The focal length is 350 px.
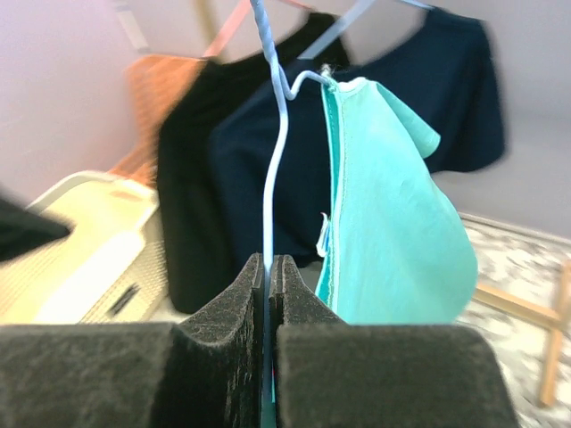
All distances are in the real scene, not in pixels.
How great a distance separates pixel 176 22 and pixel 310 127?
590mm

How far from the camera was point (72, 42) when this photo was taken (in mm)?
768

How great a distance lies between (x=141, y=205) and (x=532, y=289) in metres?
0.772

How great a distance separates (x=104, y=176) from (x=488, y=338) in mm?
781

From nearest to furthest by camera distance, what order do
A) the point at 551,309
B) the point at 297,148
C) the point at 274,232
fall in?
the point at 297,148, the point at 274,232, the point at 551,309

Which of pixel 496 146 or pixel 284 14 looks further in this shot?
pixel 284 14

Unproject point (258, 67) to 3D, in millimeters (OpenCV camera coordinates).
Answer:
(-36, -183, 432)

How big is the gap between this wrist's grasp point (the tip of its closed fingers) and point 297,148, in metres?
0.281

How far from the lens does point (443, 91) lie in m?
0.495

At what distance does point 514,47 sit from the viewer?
20.23 inches

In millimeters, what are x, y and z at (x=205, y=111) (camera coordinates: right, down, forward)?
(-92, -117, 394)

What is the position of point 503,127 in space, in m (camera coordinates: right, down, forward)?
(0.354, -0.145, 0.568)

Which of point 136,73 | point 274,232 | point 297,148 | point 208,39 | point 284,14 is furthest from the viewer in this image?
point 136,73

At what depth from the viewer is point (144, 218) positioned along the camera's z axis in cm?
61.6

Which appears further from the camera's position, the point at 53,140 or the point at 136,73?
the point at 136,73

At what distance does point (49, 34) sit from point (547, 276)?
1099 millimetres

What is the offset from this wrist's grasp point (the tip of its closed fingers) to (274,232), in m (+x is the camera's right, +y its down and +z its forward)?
(-0.010, 0.004, 0.319)

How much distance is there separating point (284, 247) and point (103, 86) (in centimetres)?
67.6

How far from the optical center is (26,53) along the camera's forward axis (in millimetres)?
701

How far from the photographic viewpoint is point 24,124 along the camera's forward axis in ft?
2.405

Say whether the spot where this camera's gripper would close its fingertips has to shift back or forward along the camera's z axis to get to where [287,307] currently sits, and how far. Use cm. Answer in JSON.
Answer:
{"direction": "back", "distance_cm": 6.2}

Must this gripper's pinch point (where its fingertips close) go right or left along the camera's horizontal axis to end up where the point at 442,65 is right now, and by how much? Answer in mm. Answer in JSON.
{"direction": "right", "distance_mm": 213}

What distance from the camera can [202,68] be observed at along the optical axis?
391mm

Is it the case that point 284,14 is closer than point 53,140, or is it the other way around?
point 284,14

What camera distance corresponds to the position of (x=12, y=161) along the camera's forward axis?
0.735 m

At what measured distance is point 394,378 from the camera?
0.031m

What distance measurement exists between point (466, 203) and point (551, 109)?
25.3cm
